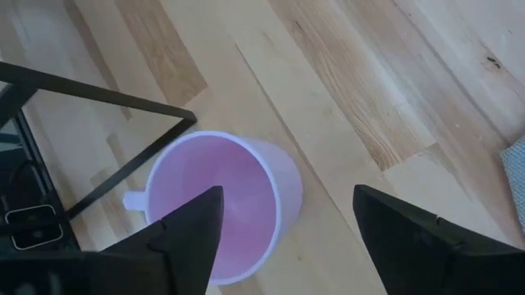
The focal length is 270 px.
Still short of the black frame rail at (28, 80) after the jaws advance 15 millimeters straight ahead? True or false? True.
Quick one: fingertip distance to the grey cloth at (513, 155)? Roughly 0.166 meters.
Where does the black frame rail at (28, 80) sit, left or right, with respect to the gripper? Left.
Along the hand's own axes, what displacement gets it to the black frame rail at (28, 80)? 0.117 meters left / 0.042 meters up / 0.027 meters forward.
